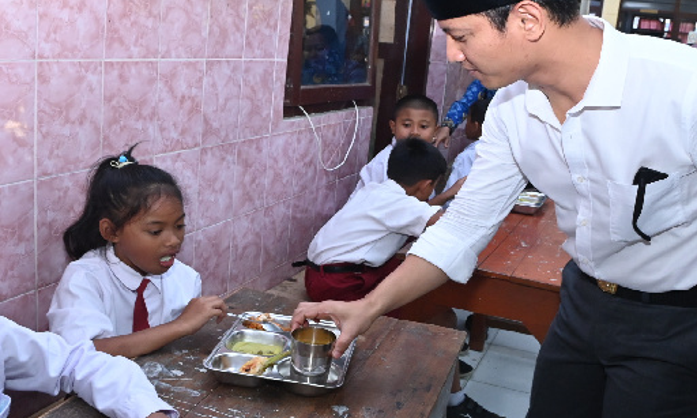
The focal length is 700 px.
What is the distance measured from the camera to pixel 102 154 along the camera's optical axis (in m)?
2.25

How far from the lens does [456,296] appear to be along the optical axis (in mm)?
2627

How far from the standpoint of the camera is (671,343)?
158 cm

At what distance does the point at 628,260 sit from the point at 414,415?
0.60 metres

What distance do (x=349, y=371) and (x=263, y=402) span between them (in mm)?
254

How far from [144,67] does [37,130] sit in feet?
1.62

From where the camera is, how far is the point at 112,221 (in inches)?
78.9

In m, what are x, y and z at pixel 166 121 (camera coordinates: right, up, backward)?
(-0.66, 0.32, -2.52)

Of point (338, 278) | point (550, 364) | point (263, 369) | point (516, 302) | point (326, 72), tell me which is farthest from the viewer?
point (326, 72)

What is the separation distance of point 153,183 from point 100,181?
16cm

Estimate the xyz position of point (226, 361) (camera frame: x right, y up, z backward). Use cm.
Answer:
(-28, -35, -160)

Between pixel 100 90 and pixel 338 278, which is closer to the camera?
pixel 100 90

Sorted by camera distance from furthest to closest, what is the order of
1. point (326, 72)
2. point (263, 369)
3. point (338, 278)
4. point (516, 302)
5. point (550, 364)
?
point (326, 72), point (338, 278), point (516, 302), point (550, 364), point (263, 369)

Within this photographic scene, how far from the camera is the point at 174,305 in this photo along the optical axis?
217cm

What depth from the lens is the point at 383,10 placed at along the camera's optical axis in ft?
16.8

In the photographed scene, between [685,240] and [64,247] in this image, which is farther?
[64,247]

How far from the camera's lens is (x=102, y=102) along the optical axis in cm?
220

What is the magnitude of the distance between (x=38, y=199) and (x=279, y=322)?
0.84 m

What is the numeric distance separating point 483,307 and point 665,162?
118 centimetres

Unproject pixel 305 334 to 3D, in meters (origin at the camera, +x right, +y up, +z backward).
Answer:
(-0.10, -0.28, -1.58)

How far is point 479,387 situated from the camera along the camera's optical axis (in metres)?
3.55

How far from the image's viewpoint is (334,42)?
392 centimetres

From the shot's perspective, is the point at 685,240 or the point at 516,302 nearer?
the point at 685,240
